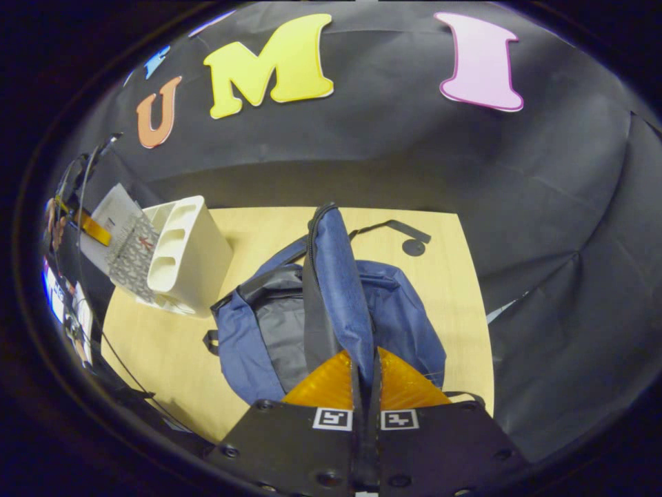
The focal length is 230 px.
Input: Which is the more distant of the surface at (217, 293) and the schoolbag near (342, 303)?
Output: The surface at (217, 293)
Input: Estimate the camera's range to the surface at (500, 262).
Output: 58.8 cm
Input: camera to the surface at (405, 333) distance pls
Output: 33.0 cm
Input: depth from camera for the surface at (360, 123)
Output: 42.0 cm
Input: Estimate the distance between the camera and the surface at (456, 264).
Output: 48.9 cm
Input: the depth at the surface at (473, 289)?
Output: 43.8 cm
